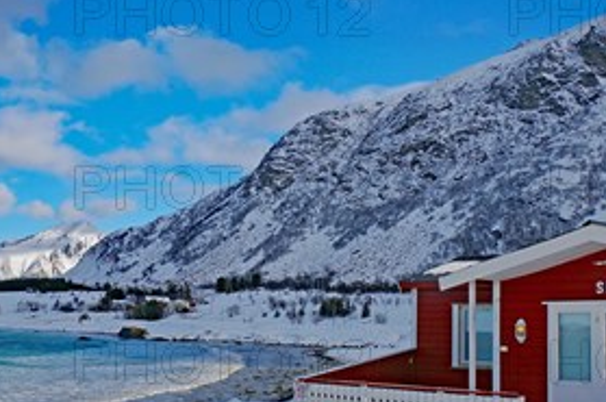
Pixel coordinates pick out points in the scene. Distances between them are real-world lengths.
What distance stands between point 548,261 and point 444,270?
2422mm

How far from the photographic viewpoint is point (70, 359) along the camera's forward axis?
42.6m

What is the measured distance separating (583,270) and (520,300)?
3.87 ft

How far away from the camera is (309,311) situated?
6454cm

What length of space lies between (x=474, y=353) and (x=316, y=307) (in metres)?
52.4

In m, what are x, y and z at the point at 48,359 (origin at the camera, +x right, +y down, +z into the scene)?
(-12.78, 8.00, 42.75)

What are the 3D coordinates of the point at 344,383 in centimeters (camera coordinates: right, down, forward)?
(70, 313, 1461)

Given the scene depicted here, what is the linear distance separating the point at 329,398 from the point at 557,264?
175 inches

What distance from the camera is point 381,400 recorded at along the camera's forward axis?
14030 millimetres

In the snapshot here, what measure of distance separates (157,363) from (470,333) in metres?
28.1

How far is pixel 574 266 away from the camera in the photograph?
1334 centimetres

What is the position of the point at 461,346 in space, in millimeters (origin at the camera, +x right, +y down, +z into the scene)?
(2898, 2676, 15713)

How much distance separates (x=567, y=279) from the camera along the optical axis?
13.4 m

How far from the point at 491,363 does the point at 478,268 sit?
76.5 inches

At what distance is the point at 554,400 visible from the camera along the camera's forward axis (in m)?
13.4

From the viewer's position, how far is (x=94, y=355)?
4610 cm

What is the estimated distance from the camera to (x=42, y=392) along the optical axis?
91.2ft

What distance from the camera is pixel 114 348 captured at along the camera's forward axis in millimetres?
51794
